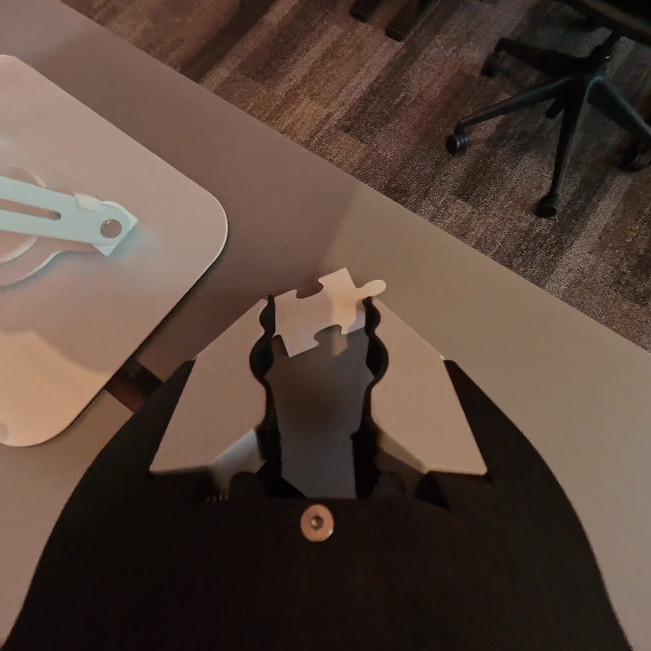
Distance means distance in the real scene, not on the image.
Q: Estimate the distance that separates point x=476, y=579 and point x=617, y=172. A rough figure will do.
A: 154 cm.
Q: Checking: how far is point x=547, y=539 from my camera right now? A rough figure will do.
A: 5 cm.
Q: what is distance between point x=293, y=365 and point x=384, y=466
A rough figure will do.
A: 9 cm.
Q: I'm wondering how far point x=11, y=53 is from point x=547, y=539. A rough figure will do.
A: 37 cm.
